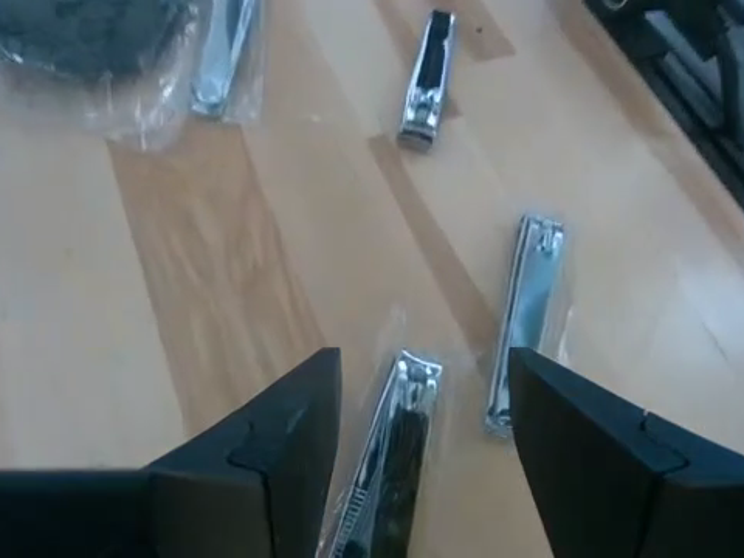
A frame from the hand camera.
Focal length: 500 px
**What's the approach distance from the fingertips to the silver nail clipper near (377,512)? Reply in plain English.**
0.012 m more.

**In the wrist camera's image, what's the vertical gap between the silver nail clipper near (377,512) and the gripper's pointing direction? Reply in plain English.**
Moving 0.052 m down aligns it.

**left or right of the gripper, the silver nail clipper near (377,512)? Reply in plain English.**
The silver nail clipper near (377,512)? left.

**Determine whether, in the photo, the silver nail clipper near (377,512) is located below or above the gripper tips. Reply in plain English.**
The silver nail clipper near (377,512) appears below the gripper tips in the photo.

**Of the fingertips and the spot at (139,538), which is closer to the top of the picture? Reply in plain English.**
The fingertips are closer to the top edge than the spot at (139,538).

